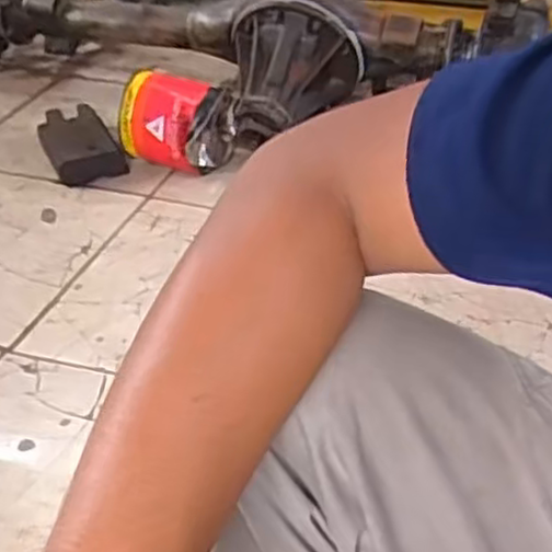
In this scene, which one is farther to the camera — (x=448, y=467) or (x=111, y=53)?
(x=111, y=53)

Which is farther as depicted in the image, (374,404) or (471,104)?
(374,404)

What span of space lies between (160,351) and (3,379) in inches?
33.02

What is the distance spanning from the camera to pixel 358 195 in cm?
29.6

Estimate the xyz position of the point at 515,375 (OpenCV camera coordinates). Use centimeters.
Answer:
(11.1, 4.6, 35.2)

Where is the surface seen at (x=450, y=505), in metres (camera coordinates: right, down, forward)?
(0.077, 0.101, 0.330)

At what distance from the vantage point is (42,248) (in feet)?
4.25

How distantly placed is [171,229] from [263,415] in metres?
1.07

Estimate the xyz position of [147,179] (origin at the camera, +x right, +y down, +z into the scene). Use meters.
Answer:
(-0.225, -0.169, 1.452)

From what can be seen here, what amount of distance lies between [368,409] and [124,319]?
860 mm

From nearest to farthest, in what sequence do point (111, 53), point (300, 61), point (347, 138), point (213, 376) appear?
1. point (213, 376)
2. point (347, 138)
3. point (300, 61)
4. point (111, 53)

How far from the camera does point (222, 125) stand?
148.5 cm

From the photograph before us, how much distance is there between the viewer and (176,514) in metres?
0.25

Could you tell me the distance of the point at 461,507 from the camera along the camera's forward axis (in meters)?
0.33

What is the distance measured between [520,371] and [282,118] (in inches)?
45.49

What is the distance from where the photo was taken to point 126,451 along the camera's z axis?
0.26m

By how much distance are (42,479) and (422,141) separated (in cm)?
75.1

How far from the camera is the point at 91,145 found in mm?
1490

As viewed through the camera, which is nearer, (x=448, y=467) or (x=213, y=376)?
(x=213, y=376)

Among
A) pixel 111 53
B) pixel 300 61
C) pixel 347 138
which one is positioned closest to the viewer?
pixel 347 138

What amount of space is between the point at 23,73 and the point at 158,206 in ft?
2.25

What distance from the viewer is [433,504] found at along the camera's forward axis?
0.33 meters

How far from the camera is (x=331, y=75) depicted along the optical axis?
153.6 cm
